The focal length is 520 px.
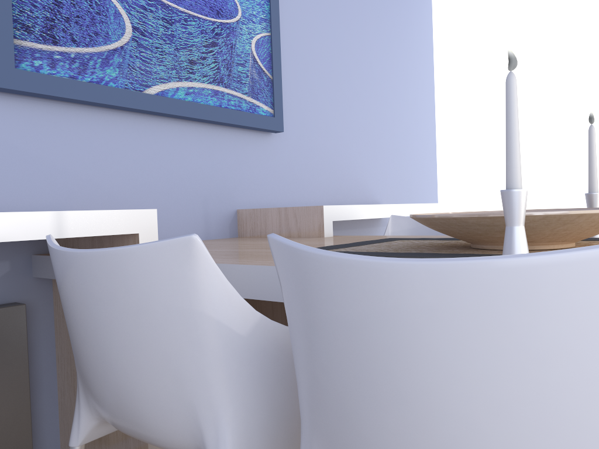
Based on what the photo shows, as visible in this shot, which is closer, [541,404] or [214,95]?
[541,404]

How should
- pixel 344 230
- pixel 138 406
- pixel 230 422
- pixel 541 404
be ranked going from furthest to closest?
pixel 344 230 > pixel 138 406 > pixel 230 422 > pixel 541 404

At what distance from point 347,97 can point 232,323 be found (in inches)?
93.7

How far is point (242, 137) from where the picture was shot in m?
2.29

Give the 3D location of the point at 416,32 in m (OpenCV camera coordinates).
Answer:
(0.84, -1.38, 3.72)

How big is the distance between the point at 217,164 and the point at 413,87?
202 cm

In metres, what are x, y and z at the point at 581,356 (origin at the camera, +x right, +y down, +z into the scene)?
(0.23, 0.11, 0.43)

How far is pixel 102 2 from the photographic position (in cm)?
169

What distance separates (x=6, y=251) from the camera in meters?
1.51

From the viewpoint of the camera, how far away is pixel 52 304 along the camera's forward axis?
1615mm

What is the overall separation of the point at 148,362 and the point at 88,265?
0.18 m

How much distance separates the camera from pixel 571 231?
998mm

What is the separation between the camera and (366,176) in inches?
124

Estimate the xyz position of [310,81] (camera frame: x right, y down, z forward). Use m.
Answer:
(0.06, -0.75, 2.70)

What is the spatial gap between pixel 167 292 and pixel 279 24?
192 cm

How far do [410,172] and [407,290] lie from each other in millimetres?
3238

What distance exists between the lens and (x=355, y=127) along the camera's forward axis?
3051 millimetres

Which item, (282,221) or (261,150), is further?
(261,150)

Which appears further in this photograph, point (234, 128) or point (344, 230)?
point (344, 230)

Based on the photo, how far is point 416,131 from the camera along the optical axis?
3694 mm

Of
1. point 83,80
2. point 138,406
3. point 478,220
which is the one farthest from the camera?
point 83,80

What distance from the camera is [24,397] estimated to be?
57.8 inches

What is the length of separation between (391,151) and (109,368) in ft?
9.16
